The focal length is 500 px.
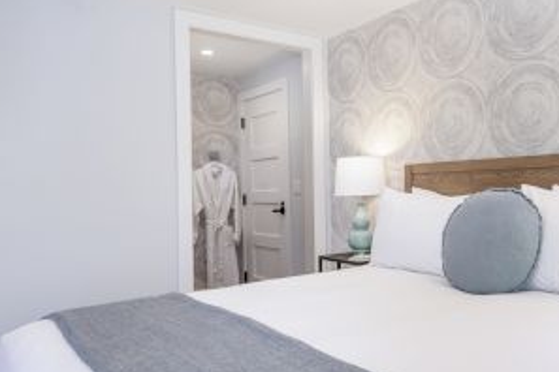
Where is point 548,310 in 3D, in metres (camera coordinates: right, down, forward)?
(0.87, 0.41, 1.49)

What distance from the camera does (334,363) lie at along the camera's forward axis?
1179 mm

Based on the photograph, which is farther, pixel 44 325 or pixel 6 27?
pixel 6 27

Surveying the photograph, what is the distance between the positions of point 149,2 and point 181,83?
0.52 m

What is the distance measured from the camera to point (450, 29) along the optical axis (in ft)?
9.42

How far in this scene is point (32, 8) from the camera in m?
3.12

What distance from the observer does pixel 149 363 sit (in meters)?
1.33

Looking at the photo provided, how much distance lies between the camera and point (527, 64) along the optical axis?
239 cm

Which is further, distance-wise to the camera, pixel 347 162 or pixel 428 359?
pixel 347 162

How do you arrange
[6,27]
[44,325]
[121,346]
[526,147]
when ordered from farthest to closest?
[6,27]
[526,147]
[44,325]
[121,346]

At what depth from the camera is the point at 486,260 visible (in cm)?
181

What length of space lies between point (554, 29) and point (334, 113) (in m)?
1.93

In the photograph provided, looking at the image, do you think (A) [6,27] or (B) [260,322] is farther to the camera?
(A) [6,27]

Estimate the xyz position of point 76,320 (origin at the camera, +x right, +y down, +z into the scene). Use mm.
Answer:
(-648, 448, 1857)

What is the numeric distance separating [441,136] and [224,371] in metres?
2.21

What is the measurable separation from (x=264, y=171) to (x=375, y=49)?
205cm

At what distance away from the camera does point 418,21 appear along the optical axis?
10.2ft

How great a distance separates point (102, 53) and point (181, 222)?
1.12 meters

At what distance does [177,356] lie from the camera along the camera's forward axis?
1.37 metres

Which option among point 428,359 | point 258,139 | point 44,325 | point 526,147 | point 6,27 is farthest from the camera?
point 258,139

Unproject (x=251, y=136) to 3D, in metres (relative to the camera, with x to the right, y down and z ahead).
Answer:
(-0.25, -0.52, 5.44)

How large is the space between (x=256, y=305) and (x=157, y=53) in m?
2.08

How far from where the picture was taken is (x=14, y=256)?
3.06 meters
